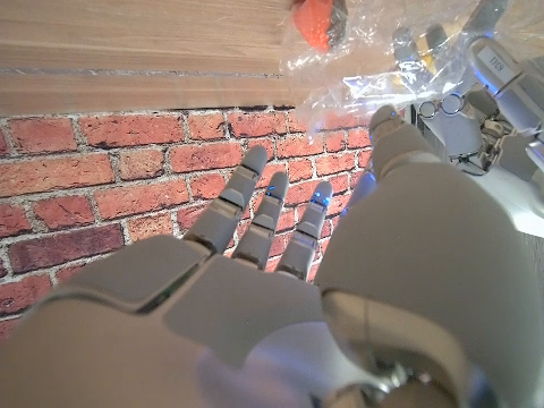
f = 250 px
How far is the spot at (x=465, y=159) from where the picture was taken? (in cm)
About 17.4 centimeters
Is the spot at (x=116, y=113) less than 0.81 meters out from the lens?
Yes
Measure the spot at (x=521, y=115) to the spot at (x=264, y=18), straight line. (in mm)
About 229 millimeters
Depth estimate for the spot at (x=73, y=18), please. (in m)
About 0.234 meters
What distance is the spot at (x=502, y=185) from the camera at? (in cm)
About 15.6 centimeters
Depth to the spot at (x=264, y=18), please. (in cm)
About 25.5 centimeters
